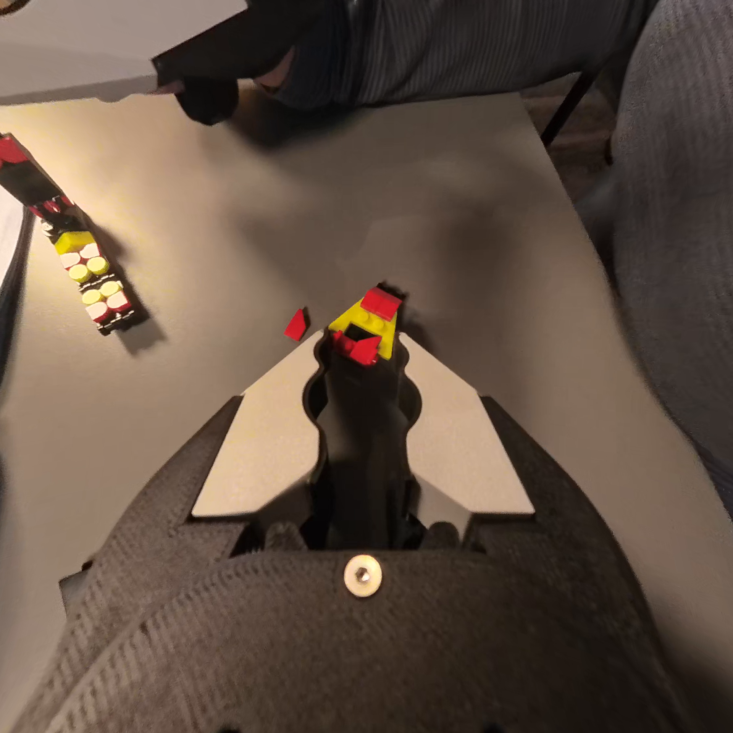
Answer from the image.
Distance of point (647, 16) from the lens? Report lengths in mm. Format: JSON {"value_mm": 191}
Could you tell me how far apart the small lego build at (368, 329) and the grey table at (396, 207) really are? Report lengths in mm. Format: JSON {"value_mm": 91}
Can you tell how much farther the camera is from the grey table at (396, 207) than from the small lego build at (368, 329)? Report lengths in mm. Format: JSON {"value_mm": 43}
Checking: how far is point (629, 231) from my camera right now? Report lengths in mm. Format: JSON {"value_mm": 136}
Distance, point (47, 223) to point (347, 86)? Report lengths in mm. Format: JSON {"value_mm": 173}
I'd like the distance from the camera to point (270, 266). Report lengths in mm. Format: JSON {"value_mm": 163}
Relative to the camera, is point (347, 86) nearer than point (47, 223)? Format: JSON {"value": false}
